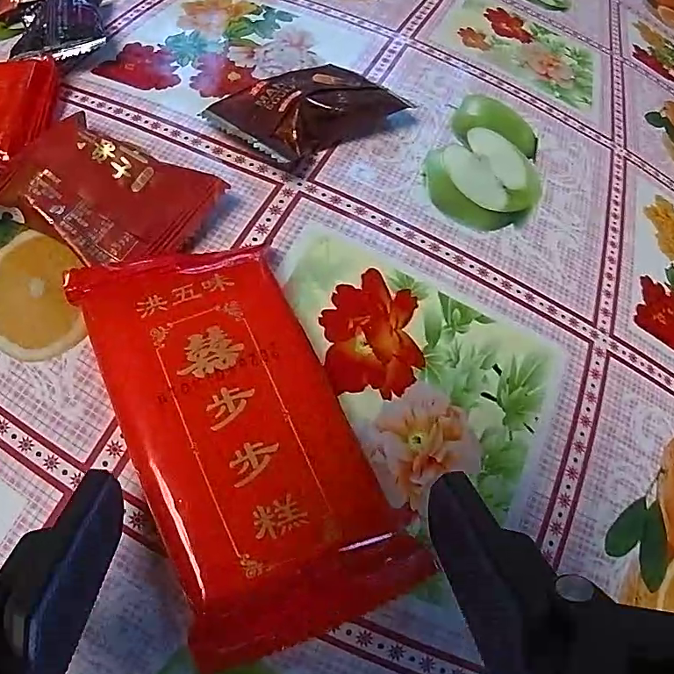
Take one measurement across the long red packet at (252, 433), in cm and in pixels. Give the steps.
Physical span ~ 5.4 cm
Edges: (138, 474), (340, 403)
Span in the image = sqrt((340 - 138)**2 + (474 - 403)**2) = 214 px
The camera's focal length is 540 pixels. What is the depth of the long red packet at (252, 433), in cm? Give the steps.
Depth = focal length * physical span / span in the image = 540 * 5.4 / 214 = 13.6 cm
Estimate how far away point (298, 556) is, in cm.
11.8
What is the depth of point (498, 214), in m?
0.189
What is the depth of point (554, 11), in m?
0.288
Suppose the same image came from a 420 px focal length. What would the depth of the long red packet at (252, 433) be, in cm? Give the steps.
Depth = focal length * physical span / span in the image = 420 * 5.4 / 214 = 10.6 cm
